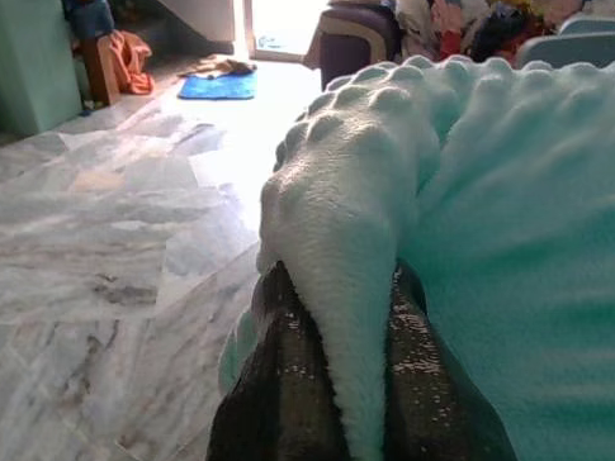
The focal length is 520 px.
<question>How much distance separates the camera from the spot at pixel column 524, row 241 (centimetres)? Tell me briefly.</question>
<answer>The spot at pixel column 524, row 241 appears at a camera distance of 11.1 centimetres.</answer>
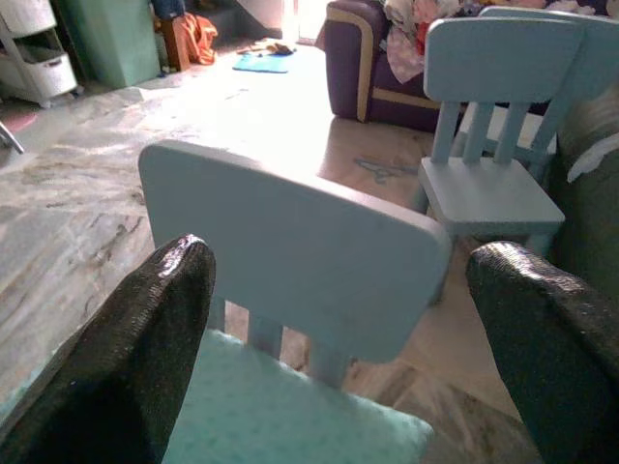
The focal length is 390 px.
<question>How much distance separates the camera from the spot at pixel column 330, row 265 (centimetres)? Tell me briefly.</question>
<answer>The spot at pixel column 330, row 265 appears at a camera distance of 39.9 centimetres.</answer>
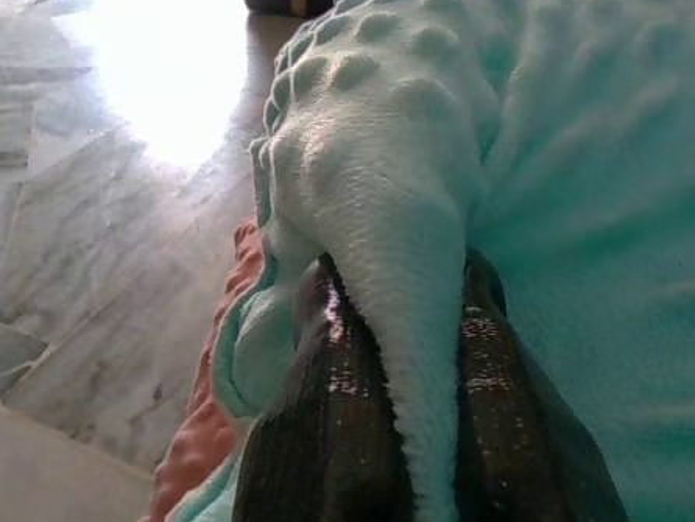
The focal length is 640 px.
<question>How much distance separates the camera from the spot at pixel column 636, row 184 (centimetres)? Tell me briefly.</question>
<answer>The spot at pixel column 636, row 184 appears at a camera distance of 11.5 centimetres.</answer>
